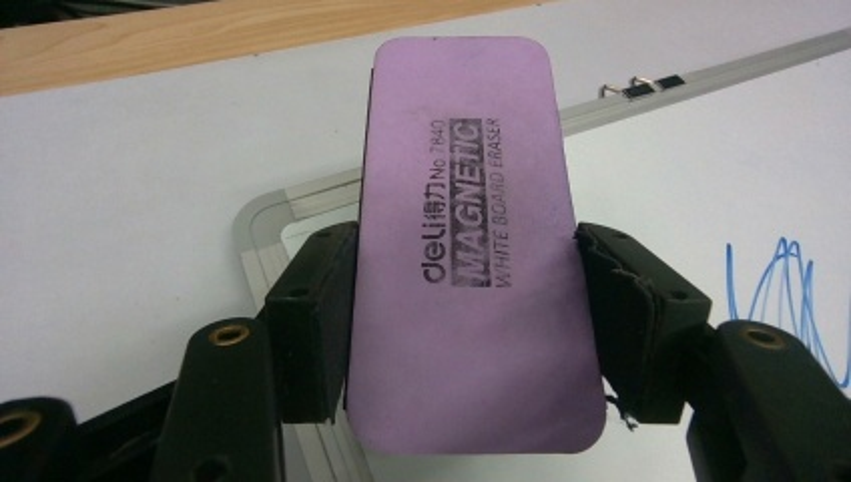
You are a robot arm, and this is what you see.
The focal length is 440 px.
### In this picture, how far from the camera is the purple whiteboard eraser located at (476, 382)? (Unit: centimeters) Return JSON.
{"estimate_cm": 8.3}

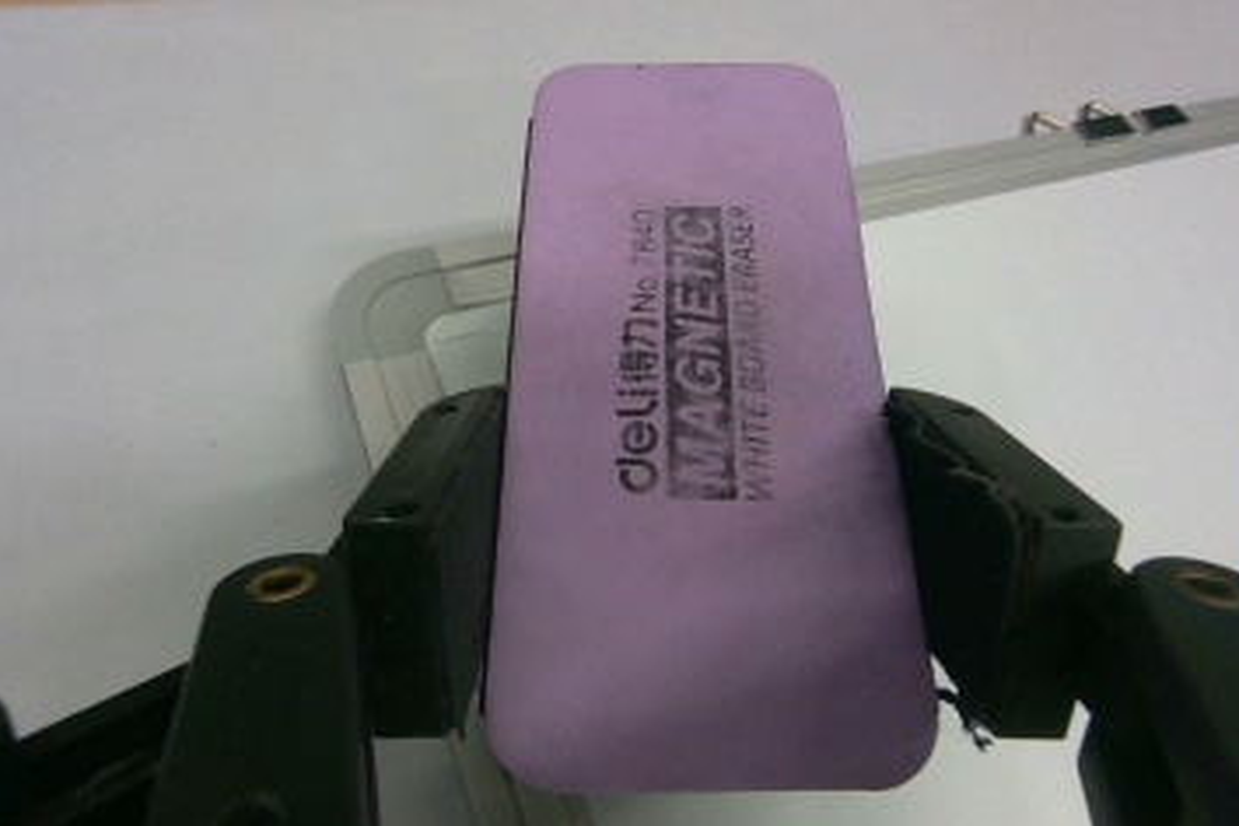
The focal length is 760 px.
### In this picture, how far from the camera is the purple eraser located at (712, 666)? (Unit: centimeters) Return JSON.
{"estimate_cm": 8.3}

